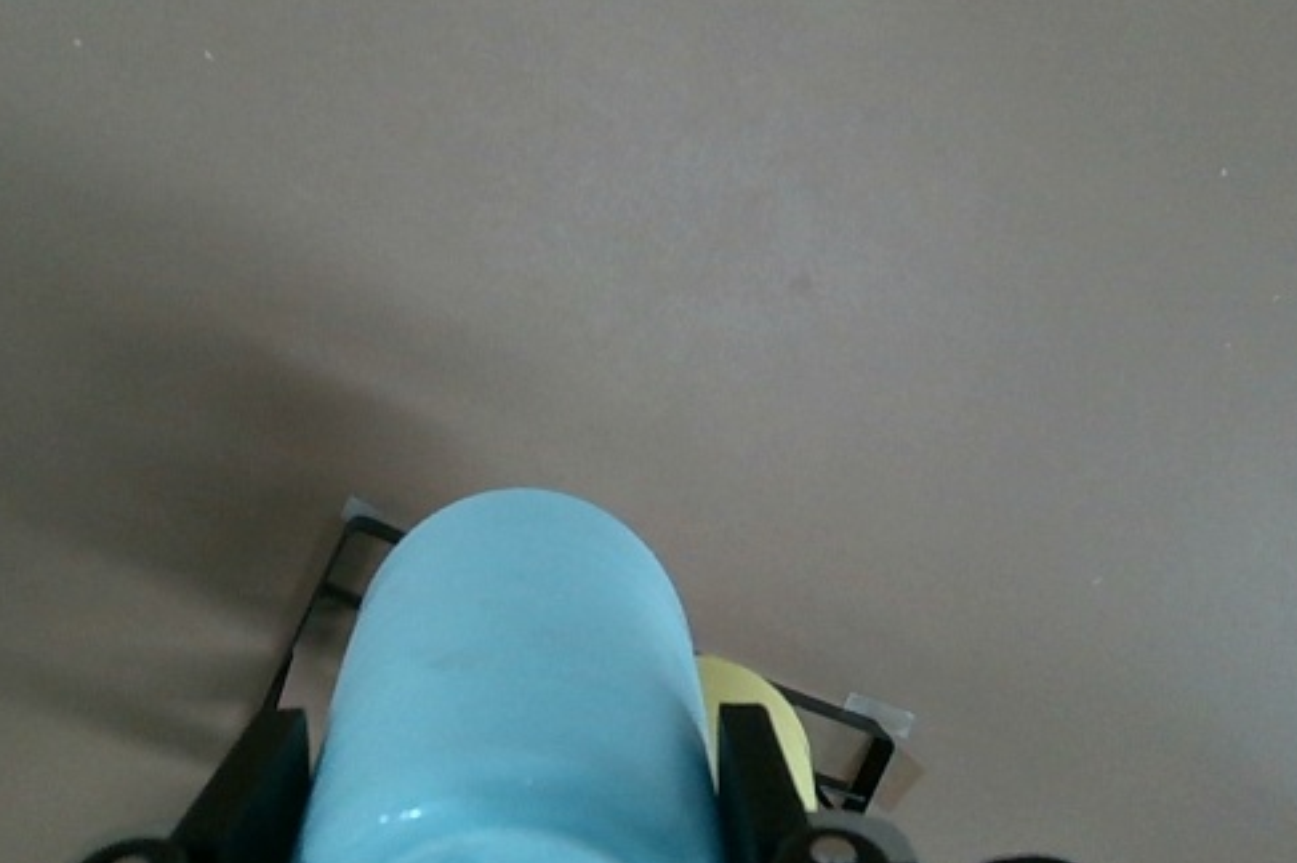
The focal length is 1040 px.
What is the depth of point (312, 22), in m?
0.340
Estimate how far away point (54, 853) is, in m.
0.366
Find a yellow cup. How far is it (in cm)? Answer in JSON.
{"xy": [720, 669], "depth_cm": 33.8}
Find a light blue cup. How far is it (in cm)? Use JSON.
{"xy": [512, 816], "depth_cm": 11.0}
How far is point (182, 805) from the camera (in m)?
0.372
